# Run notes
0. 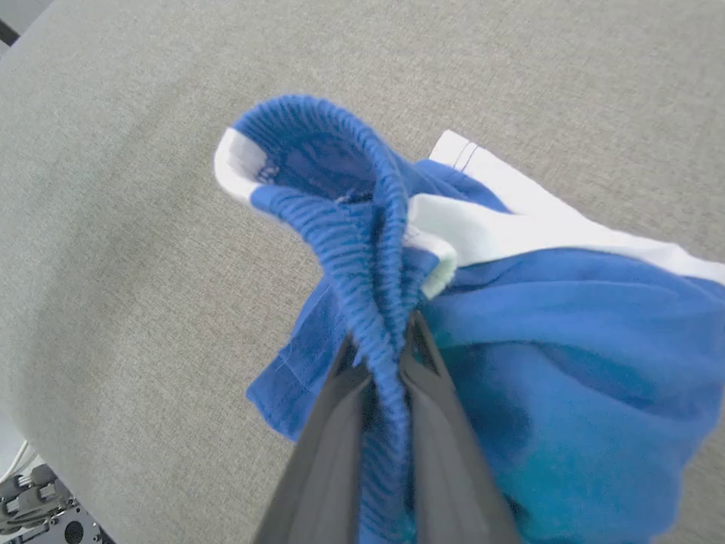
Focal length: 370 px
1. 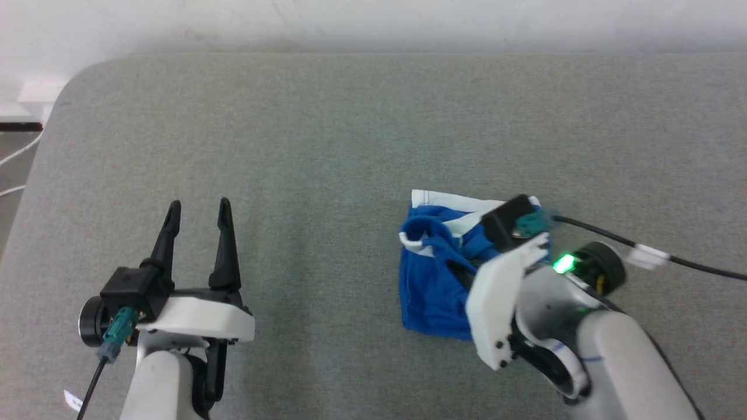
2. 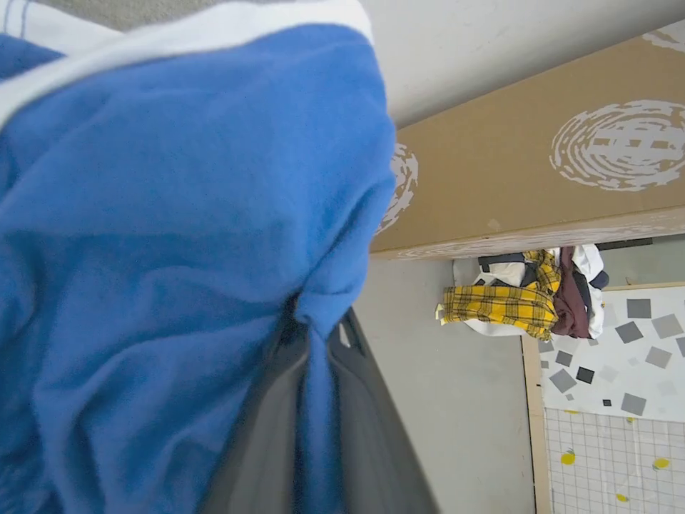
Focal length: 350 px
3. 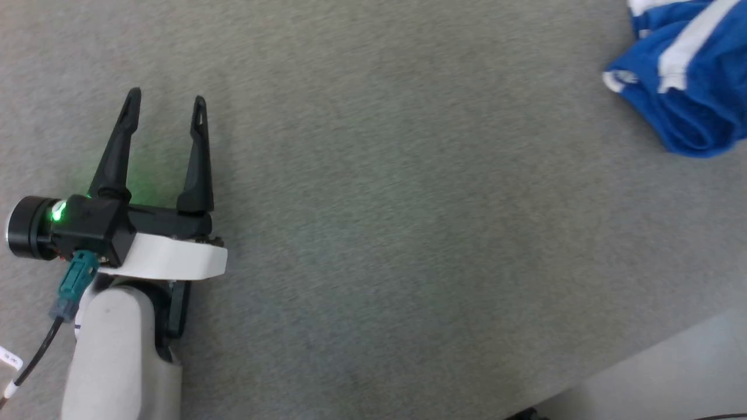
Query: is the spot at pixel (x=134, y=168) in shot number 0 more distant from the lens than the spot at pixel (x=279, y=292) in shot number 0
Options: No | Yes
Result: Yes
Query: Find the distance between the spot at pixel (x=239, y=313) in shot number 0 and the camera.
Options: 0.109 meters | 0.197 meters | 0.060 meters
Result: 0.197 meters
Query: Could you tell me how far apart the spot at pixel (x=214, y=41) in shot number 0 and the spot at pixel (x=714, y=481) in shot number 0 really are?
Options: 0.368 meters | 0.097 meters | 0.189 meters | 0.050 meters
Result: 0.368 meters
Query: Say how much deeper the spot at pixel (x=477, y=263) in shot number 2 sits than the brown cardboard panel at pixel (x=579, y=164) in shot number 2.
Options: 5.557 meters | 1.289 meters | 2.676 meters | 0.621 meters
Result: 0.621 meters
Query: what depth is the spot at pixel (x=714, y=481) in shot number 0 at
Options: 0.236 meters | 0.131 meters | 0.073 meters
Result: 0.131 meters
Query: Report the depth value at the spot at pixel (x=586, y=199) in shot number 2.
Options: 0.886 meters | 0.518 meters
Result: 0.518 meters
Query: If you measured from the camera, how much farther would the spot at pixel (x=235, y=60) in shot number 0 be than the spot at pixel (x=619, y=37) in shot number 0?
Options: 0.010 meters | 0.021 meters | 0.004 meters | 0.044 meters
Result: 0.044 meters
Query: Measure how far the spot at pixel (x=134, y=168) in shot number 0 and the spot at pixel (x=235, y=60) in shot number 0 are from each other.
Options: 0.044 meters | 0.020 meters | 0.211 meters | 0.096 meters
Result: 0.096 meters
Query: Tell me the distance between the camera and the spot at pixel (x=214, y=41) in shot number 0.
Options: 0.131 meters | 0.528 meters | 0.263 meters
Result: 0.263 meters
